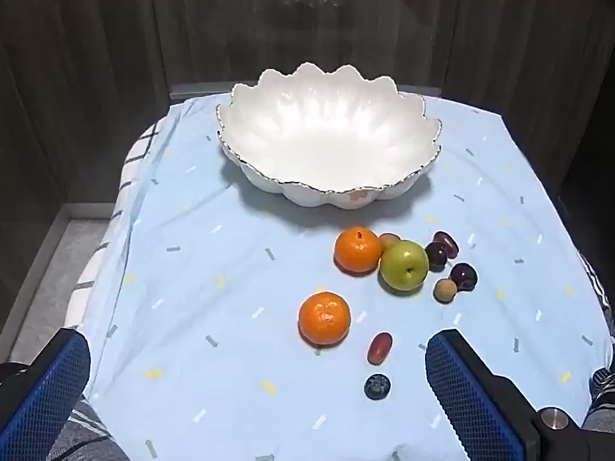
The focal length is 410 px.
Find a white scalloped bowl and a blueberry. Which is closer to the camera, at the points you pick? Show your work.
White scalloped bowl: pixel (329, 136), depth ≈ 56.7 cm
Blueberry: pixel (377, 386), depth ≈ 30.0 cm
Depths: 30.0 < 56.7
Closer to the camera: blueberry
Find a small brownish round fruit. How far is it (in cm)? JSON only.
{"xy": [443, 290], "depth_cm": 36.0}
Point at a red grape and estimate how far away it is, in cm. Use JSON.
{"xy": [379, 347], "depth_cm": 32.6}
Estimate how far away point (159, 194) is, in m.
0.49
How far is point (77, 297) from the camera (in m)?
0.39
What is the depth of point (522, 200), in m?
0.45
